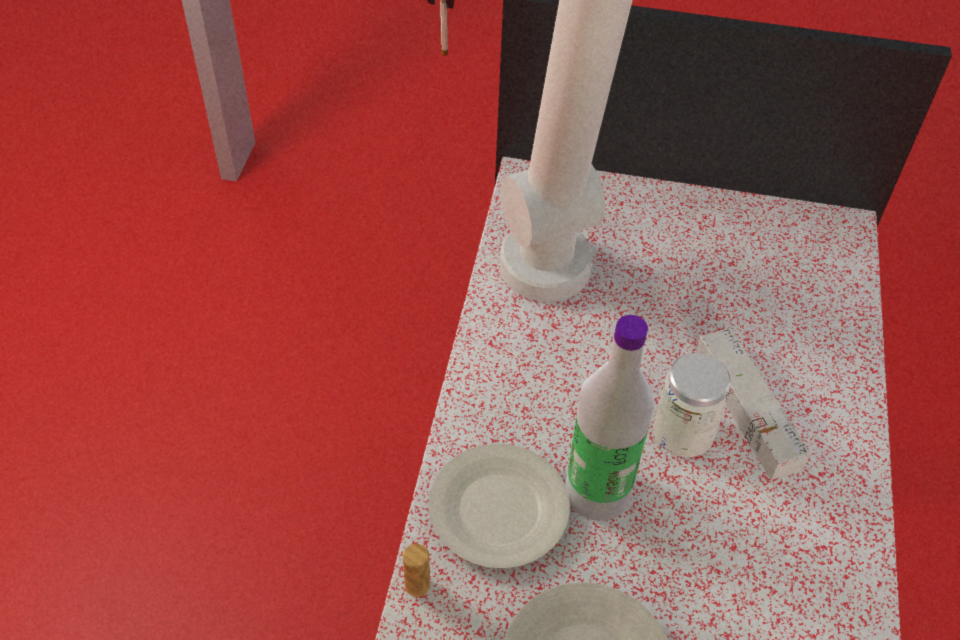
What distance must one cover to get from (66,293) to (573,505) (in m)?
1.598

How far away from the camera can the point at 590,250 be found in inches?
56.65

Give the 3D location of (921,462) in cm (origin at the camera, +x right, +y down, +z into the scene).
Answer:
(89.1, 28.8, 218.8)

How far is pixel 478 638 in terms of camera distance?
1131mm

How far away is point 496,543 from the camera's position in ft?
3.927

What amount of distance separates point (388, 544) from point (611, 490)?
96.0cm

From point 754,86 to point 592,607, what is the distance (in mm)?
714

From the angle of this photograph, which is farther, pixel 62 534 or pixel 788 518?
pixel 62 534

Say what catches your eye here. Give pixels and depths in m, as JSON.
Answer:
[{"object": "box", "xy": [756, 408], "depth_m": 1.279}, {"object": "cylinder", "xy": [416, 570], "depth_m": 1.110}]

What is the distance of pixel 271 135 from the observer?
2766 mm

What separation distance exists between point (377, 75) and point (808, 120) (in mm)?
1691

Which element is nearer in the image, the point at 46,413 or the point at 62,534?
the point at 62,534

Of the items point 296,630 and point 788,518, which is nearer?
point 788,518

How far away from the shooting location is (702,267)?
4.824 feet

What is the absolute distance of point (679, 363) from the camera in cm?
121.8

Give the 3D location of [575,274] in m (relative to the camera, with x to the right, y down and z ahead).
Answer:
(0.124, -0.059, 1.410)

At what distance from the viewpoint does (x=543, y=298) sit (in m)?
1.415

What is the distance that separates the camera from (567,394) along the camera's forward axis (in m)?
1.332
